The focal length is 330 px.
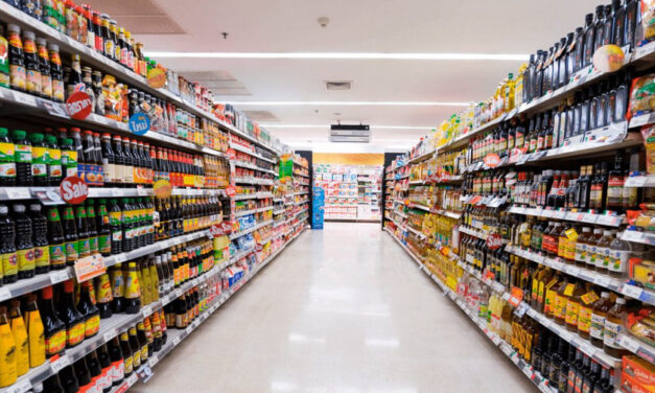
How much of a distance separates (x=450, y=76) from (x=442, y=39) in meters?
1.69

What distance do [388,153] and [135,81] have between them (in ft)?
38.3

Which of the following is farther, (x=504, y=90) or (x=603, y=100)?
(x=504, y=90)

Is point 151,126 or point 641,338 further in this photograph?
point 151,126

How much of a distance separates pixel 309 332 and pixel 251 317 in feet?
2.52

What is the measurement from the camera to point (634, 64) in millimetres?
1802

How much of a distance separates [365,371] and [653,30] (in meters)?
2.69

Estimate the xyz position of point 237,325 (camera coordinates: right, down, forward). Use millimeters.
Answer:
(-928, 1333, 3457)

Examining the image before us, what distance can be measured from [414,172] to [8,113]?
6.43 metres

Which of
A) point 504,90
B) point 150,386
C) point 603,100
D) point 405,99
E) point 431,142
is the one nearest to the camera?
point 603,100

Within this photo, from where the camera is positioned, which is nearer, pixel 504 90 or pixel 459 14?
pixel 504 90

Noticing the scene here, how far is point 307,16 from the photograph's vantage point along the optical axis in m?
4.39

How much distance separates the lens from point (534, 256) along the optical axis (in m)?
2.42

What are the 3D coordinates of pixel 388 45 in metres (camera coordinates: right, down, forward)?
(0.94, -2.35, 5.21)

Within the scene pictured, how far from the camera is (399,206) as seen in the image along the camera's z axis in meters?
9.43

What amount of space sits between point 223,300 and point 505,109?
3.54m

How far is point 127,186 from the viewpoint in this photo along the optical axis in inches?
89.5

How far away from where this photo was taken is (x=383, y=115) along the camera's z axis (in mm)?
9758

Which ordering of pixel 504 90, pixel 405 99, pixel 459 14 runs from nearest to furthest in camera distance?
pixel 504 90 < pixel 459 14 < pixel 405 99

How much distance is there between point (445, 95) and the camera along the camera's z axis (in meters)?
7.75

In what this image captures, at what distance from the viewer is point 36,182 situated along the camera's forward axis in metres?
1.62

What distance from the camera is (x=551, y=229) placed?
2361mm

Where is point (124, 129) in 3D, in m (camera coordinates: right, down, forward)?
(-1.31, -0.44, 2.16)
